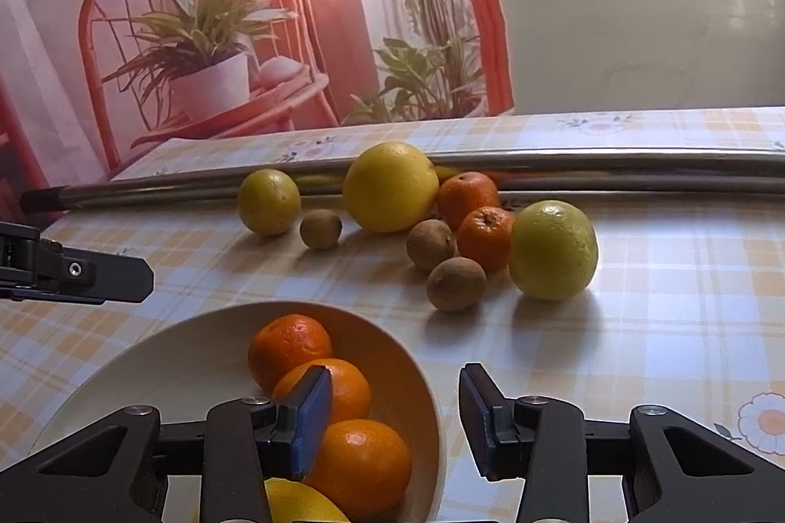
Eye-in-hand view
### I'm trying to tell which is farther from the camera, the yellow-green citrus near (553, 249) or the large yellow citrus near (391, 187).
The large yellow citrus

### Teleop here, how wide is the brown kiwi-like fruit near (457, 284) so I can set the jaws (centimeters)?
3.0 cm

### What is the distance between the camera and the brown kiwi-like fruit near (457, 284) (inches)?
10.2 in

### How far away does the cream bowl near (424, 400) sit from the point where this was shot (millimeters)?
191 mm

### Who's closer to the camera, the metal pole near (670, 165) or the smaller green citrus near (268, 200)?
The metal pole

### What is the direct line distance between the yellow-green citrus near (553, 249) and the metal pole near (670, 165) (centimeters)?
12.5 cm

